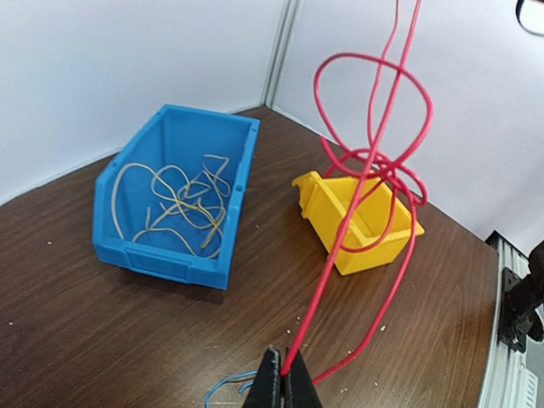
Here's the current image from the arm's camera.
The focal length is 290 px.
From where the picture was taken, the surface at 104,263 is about 30 centimeters away.
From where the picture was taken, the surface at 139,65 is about 43 centimeters away.
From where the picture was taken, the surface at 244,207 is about 43 centimeters away.
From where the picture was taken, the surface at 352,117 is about 67 centimeters away.
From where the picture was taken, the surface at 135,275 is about 30 centimeters away.
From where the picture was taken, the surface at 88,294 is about 27 centimeters away.
